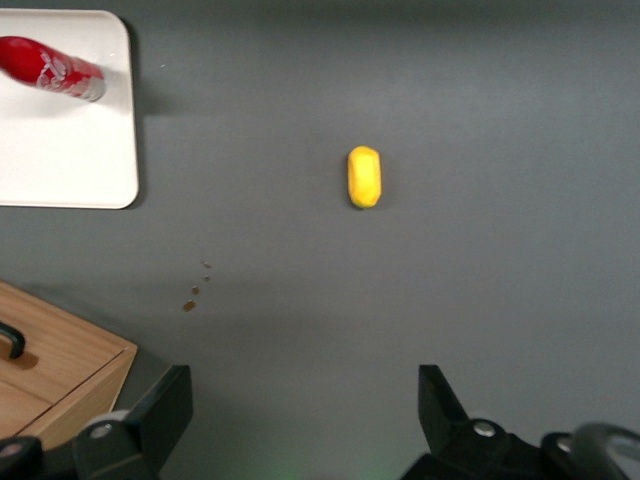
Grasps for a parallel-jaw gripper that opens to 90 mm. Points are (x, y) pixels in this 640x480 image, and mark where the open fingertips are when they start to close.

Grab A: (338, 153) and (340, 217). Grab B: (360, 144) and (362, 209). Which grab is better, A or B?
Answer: B

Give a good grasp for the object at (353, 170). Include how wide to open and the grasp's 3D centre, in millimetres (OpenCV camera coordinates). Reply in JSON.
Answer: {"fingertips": [[342, 178], [385, 175]], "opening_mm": 60, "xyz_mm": [54, -88, 541]}

